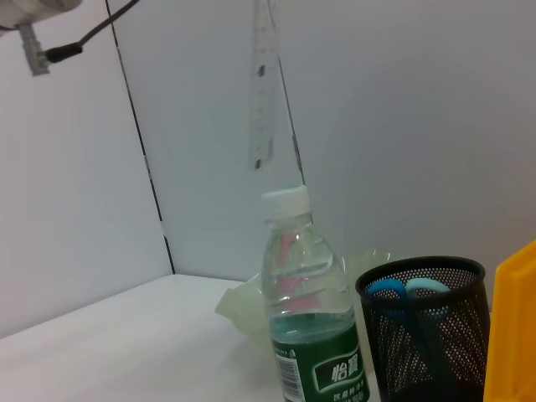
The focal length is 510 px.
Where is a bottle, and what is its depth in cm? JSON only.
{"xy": [310, 336], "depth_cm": 32.7}
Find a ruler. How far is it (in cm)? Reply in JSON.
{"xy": [265, 84], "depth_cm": 65.7}
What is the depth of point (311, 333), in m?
0.327
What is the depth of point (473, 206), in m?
0.494
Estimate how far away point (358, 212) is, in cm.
59.8
